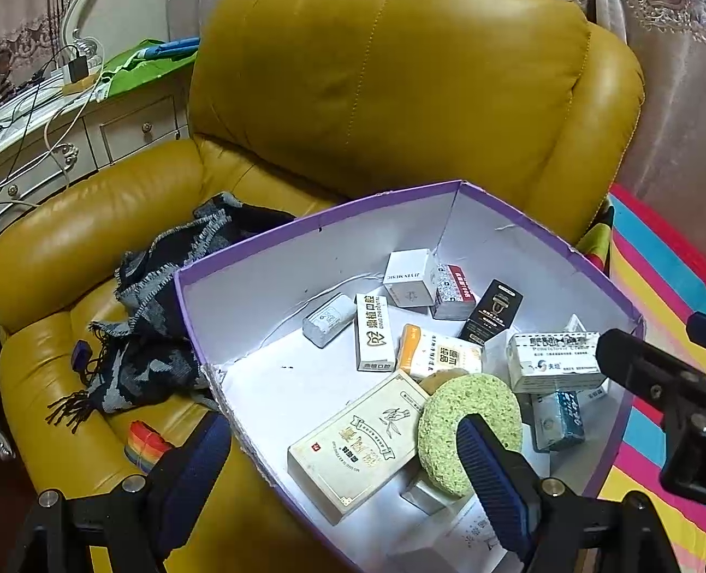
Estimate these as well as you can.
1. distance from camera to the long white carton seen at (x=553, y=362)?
182 mm
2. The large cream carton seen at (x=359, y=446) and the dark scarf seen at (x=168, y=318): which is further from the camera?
the dark scarf
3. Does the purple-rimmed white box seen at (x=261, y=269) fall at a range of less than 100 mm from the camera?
no
